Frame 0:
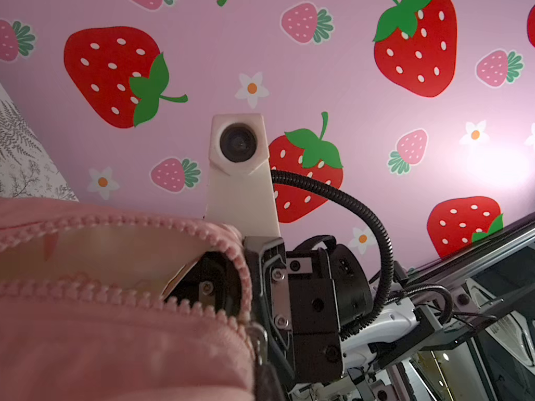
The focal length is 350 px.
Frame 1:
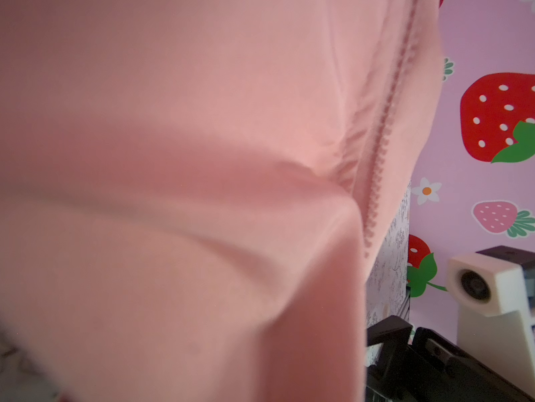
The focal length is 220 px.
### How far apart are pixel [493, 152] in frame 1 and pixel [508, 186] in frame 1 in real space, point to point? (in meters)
Looks like 0.072 metres.

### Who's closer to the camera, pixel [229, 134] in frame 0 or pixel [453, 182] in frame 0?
Pixel [229, 134] in frame 0 is nearer.

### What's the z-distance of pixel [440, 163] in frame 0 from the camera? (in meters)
I'd estimate 0.746 metres.

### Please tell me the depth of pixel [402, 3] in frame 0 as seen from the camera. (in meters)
0.644 metres.

